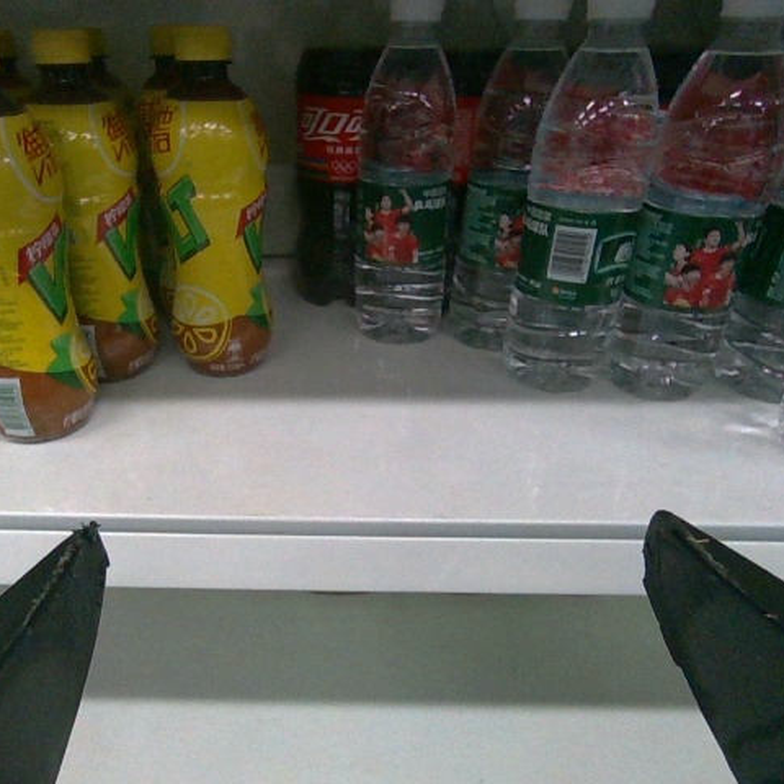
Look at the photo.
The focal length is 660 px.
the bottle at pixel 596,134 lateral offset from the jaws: 5.7 in to the right
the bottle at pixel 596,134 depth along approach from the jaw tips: 11.7 in
